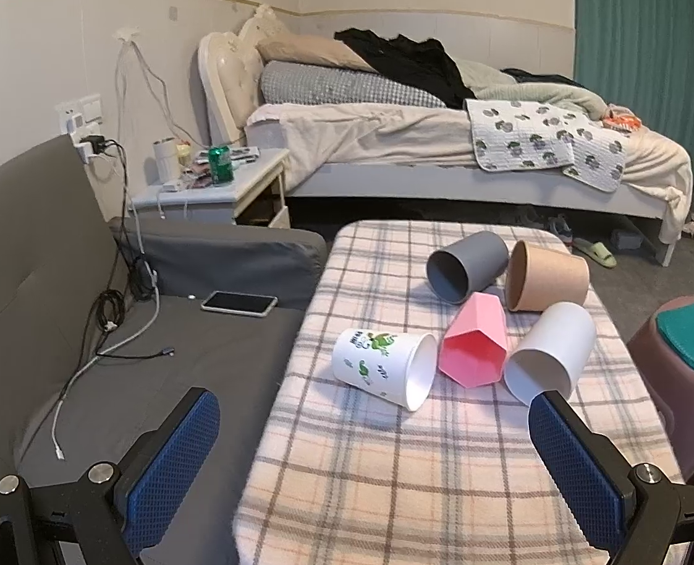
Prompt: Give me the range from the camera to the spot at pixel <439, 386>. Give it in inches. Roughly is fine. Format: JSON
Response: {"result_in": 14}

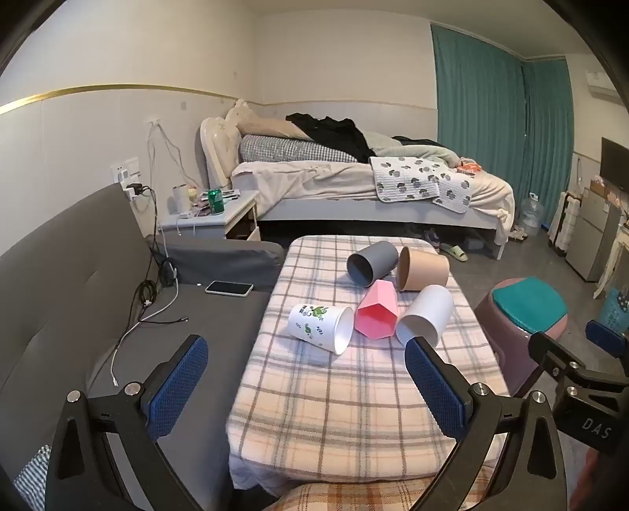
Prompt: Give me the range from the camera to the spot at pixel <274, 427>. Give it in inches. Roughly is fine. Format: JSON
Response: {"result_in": 10}

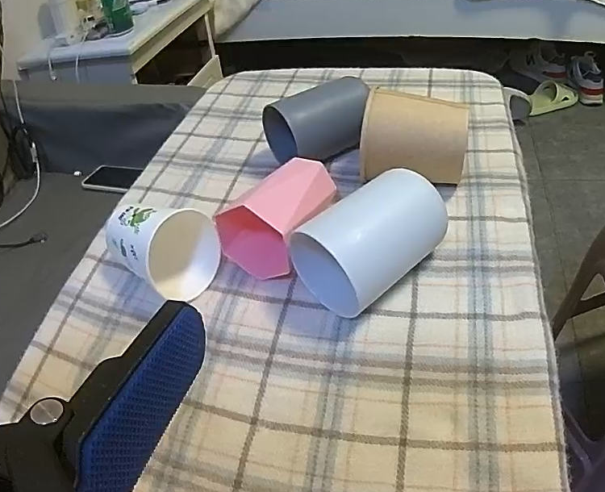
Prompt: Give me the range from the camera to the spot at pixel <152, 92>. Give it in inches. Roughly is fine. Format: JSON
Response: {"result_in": 33}

